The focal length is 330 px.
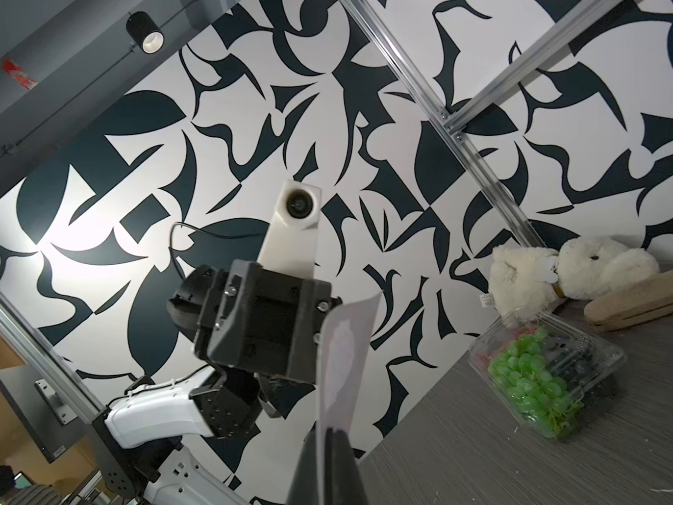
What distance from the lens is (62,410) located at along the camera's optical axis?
0.70 metres

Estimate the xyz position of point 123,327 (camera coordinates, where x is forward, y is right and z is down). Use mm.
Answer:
(713, -472, 154)

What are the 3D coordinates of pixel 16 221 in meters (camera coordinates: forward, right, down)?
(0.680, -0.678, -0.061)

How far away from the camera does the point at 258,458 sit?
0.77 metres

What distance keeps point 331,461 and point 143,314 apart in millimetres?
776

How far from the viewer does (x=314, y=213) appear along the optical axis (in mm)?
249

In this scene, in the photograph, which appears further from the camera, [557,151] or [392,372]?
[392,372]

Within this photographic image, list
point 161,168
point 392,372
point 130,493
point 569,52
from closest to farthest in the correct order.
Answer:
point 130,493, point 569,52, point 161,168, point 392,372

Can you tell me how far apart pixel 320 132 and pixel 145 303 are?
53.9cm

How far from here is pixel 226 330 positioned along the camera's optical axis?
184 mm

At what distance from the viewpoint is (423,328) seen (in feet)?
2.69

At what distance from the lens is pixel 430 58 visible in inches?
28.86

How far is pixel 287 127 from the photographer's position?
76.8 centimetres

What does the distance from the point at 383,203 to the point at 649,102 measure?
1.552 feet

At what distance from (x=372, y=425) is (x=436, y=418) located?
0.644 feet

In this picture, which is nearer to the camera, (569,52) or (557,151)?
(569,52)

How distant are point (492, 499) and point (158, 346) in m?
0.68

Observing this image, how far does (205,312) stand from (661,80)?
24.41 inches

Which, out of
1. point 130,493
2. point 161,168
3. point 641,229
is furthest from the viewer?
point 161,168

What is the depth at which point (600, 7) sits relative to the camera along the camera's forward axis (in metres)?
0.42

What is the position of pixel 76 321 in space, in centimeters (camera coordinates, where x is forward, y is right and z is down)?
(69.7, -56.5, 14.1)

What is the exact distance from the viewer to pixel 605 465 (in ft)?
1.30

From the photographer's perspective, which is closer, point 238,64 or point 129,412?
point 129,412
